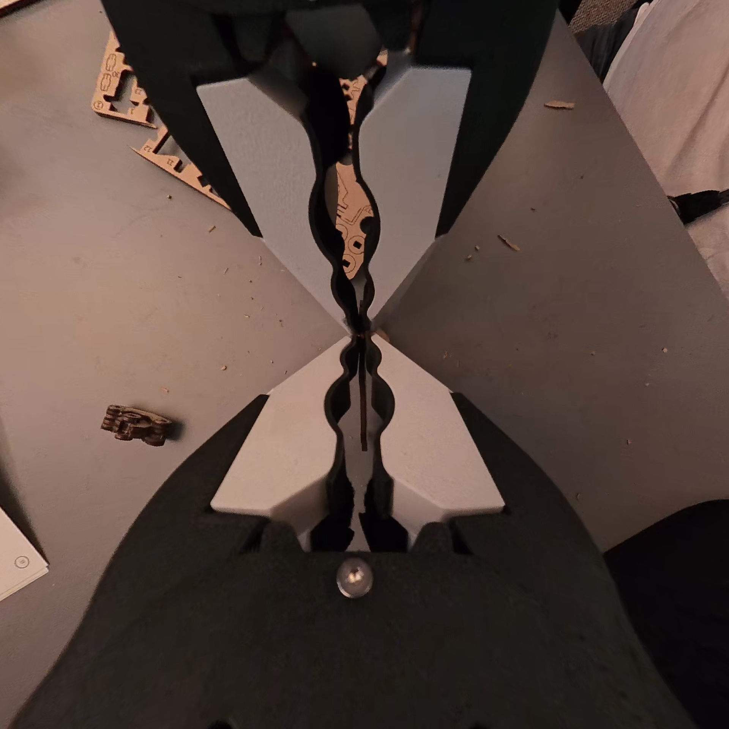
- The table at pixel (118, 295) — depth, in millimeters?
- about 165 millimeters
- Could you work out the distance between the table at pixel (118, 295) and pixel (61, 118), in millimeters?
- about 104 millimeters
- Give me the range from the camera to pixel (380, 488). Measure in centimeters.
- about 8 centimeters
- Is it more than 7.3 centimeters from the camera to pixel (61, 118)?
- yes
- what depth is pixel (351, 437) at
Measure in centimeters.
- about 17 centimeters
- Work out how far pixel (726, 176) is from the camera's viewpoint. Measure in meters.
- about 0.21 meters
